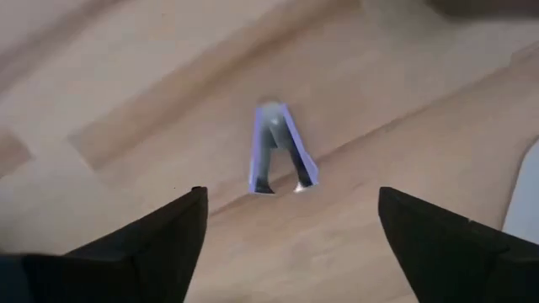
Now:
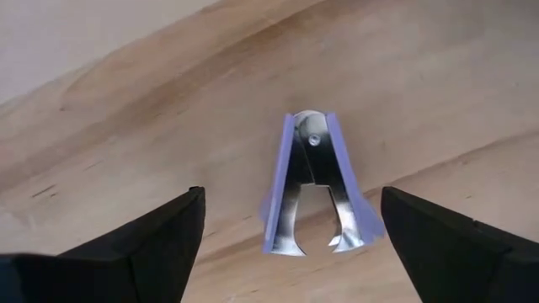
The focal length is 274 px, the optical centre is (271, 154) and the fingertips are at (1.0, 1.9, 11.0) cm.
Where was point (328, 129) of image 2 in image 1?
[282, 113]
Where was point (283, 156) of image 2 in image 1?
[257, 132]
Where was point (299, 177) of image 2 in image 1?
[269, 144]
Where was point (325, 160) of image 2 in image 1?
[283, 133]
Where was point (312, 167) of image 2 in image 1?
[275, 137]
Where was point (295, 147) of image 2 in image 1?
[263, 126]
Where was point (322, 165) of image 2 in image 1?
[281, 136]
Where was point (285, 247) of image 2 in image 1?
[264, 189]
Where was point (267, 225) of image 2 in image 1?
[250, 175]
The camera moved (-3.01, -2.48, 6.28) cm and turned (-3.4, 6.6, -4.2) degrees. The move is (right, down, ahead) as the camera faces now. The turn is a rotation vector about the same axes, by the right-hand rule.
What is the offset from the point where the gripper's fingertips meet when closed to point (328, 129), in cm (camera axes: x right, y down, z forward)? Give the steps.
Match in image 1: (282, 113)
Lens distortion: small
Without the rotation = (282, 113) rotated by (3.4, -6.6, 4.2) degrees = (254, 96)
Disparity in x = 254 - 328 = -74 px
Pixels from centre = 254 - 271 = -17 px
Depth = (focal length * move right - pixels from centre * move ahead) / disparity = (274 * (-3.01) - (-17) * 6.28) / (-74) = (-824.74 - (-106.76)) / (-74) = -717.98 / (-74) = 9.7 cm
Right of the camera = (x - centre x) * depth / focal length = (328 - 271) * 9.7 / 274 = 2.0 cm
Down from the camera = (y - centre y) * depth / focal length = (129 - 154) * 9.7 / 274 = -0.9 cm
From the fingertips = (right, down, depth) - fingertips = (2.0, -0.9, 9.7) - (1.0, 1.9, 11.0) = (1.0, -2.8, -1.3) cm
Between the fingers? no
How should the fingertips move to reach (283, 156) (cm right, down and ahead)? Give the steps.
Match in image 1: (257, 132)
Lens distortion: small
Without the rotation = (257, 132) rotated by (3.4, -6.6, 4.2) degrees = (227, 113)
Disparity in x = 227 - 283 = -56 px
Pixels from centre = 227 - 271 = -44 px
Depth = (focal length * move right - pixels from centre * move ahead) / disparity = (274 * (-3.01) - (-44) * 6.28) / (-56) = (-824.74 - (-276.32)) / (-56) = -548.42 / (-56) = 9.8 cm
Right of the camera = (x - centre x) * depth / focal length = (283 - 271) * 9.8 / 274 = 0.4 cm
Down from the camera = (y - centre y) * depth / focal length = (156 - 154) * 9.8 / 274 = 0.1 cm
From the fingertips = (right, down, depth) - fingertips = (0.4, 0.1, 9.8) - (1.0, 1.9, 11.0) = (-0.6, -1.8, -1.2) cm
Between the fingers? no
